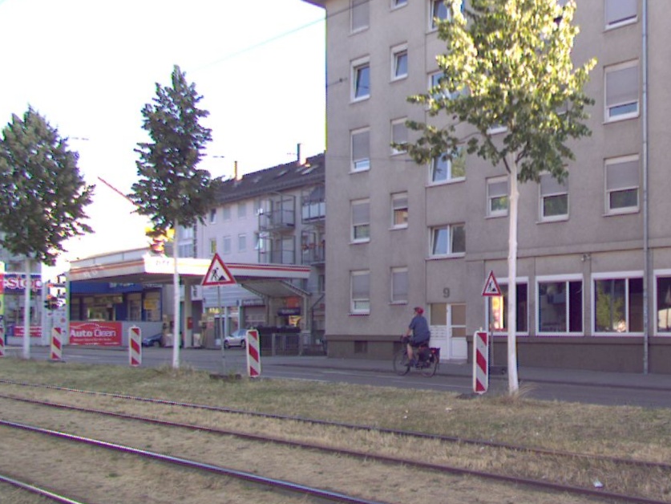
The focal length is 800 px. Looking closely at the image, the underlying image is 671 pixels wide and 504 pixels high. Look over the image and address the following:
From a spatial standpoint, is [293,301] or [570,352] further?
[293,301]

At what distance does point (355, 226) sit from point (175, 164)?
38.0ft

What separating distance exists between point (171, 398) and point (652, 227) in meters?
13.4

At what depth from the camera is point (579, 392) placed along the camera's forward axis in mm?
17854

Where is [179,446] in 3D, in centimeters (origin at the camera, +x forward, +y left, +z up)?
(985, 179, -223)

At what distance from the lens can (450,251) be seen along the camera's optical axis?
28.0 m

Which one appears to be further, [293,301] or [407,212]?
[293,301]

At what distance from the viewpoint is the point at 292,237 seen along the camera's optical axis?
204 feet

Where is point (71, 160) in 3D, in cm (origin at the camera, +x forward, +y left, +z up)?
(3002, 877, 298)

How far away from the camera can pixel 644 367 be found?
834 inches

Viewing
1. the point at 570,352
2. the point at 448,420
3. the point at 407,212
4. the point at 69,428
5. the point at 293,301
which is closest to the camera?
the point at 448,420

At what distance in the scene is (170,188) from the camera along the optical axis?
21.7m

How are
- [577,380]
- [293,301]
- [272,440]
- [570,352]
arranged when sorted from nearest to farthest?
1. [272,440]
2. [577,380]
3. [570,352]
4. [293,301]

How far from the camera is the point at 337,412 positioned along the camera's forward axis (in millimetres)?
12887

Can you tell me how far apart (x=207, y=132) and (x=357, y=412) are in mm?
10286

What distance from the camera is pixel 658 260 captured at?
2126 cm

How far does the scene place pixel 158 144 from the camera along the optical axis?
20875mm

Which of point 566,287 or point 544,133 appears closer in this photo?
point 544,133

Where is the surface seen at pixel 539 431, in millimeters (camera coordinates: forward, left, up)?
(9838, -2584, -2216)

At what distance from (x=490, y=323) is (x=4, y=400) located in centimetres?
1478

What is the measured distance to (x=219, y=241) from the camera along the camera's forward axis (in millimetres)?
71311

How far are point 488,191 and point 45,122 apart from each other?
15.0 metres

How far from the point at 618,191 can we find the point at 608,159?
3.31ft
